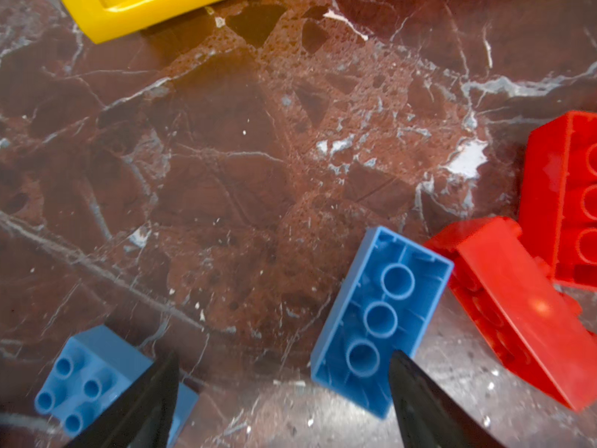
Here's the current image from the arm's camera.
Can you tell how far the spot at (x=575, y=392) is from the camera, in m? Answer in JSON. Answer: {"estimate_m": 0.091}
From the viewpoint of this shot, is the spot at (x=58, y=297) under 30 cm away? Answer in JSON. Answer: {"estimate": true}
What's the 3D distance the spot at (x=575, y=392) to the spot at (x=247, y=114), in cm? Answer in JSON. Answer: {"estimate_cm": 16.8}
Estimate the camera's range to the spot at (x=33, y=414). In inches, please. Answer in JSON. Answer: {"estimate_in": 5.0}
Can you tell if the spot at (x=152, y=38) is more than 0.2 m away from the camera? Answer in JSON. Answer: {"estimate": false}
